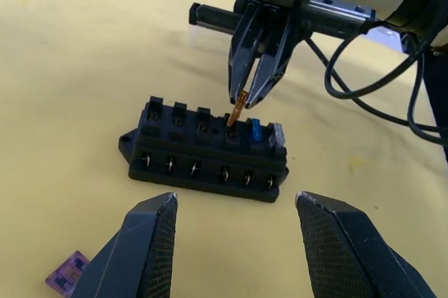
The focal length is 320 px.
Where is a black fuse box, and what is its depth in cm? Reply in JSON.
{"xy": [182, 147], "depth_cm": 18.9}
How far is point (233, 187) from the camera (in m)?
0.197
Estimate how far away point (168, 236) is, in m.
0.085
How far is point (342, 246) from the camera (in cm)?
6.8
